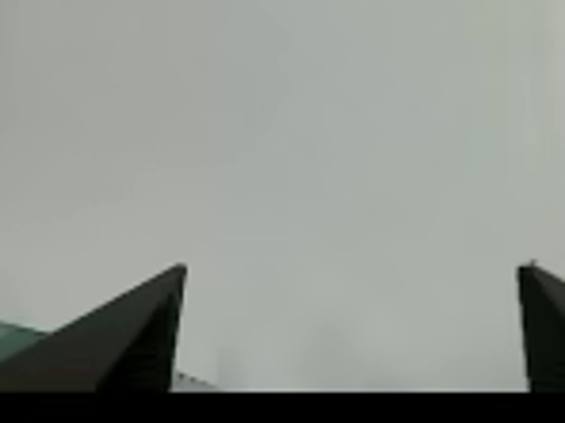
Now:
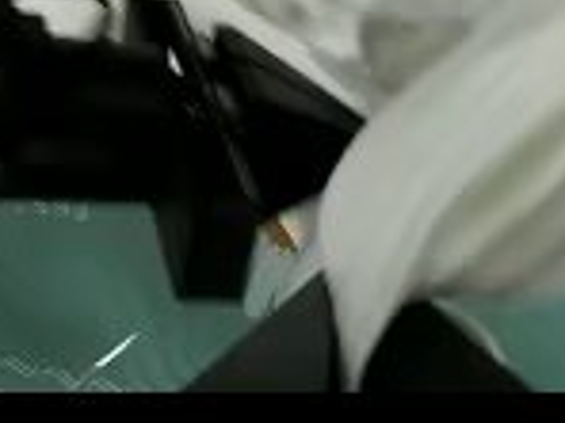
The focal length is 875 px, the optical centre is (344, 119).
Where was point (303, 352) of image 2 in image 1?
on the gripper
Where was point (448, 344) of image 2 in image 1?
on the gripper
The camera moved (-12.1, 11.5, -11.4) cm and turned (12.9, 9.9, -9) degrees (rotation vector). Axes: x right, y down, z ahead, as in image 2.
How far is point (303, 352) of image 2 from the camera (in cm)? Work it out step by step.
Same point in image 1: it moves with the camera, so can't triangulate
Depth by eye ≈ 14.6 cm
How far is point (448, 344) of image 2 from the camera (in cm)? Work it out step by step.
Same point in image 1: it moves with the camera, so can't triangulate
Depth by eye ≈ 14.8 cm
